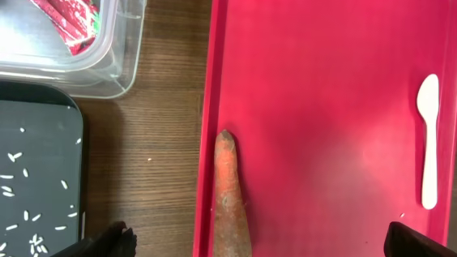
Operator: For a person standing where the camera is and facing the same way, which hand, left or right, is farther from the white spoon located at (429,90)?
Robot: left
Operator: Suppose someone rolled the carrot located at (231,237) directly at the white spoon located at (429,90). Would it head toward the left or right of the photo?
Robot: right
